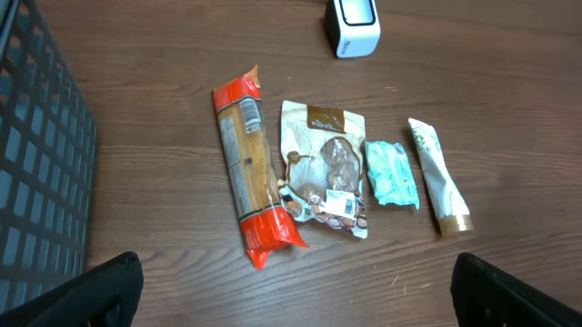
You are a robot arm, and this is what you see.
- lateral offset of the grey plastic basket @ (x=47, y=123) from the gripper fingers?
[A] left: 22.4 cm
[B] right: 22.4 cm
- [A] left: 22.4 cm
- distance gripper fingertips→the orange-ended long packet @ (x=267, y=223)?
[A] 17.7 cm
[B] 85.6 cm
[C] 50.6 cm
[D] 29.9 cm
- [D] 29.9 cm
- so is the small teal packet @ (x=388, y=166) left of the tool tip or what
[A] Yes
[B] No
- [B] No
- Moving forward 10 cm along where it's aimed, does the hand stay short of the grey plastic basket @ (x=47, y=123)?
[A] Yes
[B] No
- [A] Yes
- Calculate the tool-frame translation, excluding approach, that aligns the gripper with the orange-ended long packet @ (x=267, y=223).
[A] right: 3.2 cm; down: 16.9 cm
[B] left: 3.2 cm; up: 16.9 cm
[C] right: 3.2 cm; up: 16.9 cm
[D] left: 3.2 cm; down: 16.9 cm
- [D] left: 3.2 cm; down: 16.9 cm
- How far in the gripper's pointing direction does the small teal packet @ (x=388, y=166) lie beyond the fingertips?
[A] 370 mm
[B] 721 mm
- [A] 370 mm
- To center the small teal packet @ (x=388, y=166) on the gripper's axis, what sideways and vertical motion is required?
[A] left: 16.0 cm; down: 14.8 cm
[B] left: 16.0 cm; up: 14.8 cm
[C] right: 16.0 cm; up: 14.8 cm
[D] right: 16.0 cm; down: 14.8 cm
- [D] right: 16.0 cm; down: 14.8 cm
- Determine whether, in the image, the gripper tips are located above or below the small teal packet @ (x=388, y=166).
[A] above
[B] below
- [B] below
